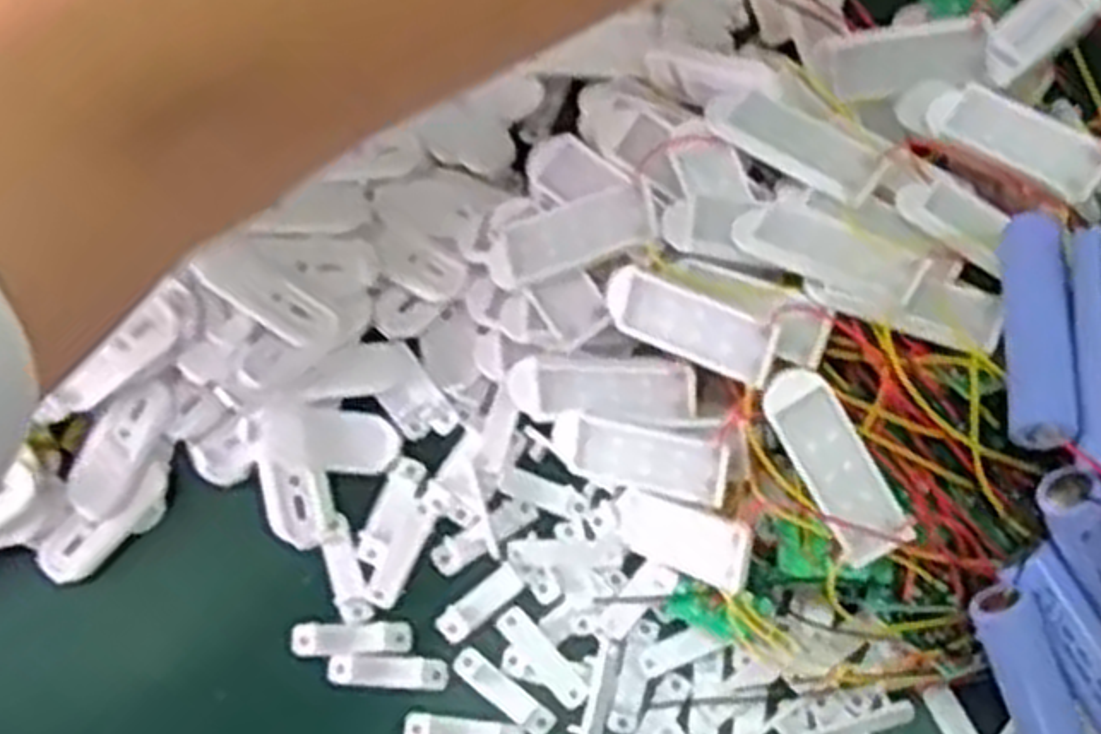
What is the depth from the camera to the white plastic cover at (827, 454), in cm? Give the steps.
Edges: (779, 371), (887, 553)
Physical span across the view ≈ 6.1 cm
Apparent span = √((887 - 779)² + (553 - 371)²) = 212 px
Focal length ≈ 1360 px
Depth = focal length · physical span / apparent span = 1360 · 6.1 / 212 = 39.1 cm
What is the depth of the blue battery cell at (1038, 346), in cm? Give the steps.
Edges: (1027, 212), (1046, 452)
Physical span across the view ≈ 6.8 cm
Apparent span = √((1046 - 1027)² + (452 - 212)²) = 241 px
Depth = focal length · physical span / apparent span = 1360 · 6.8 / 241 = 38.4 cm
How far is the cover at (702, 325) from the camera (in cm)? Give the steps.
Edges: (606, 290), (777, 358)
Physical span across the view ≈ 5.6 cm
Apparent span = √((777 - 606)² + (358 - 290)²) = 184 px
Depth = focal length · physical span / apparent span = 1360 · 5.6 / 184 = 41.4 cm
